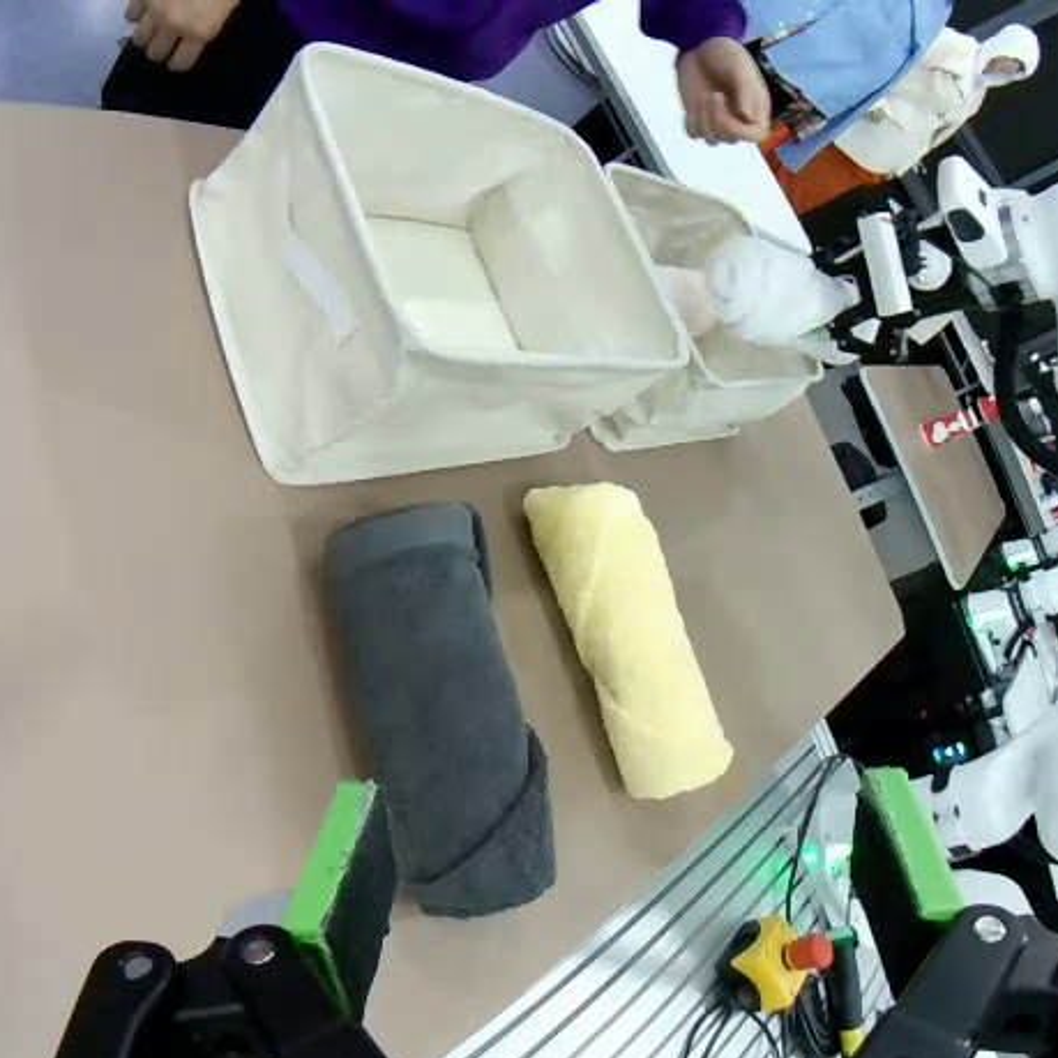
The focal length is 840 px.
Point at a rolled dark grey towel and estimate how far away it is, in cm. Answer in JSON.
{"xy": [441, 713], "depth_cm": 38.7}
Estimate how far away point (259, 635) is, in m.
0.395
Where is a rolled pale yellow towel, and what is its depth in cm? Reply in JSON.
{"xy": [625, 632], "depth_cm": 53.9}
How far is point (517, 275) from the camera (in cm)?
63.7
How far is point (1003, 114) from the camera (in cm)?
362.6
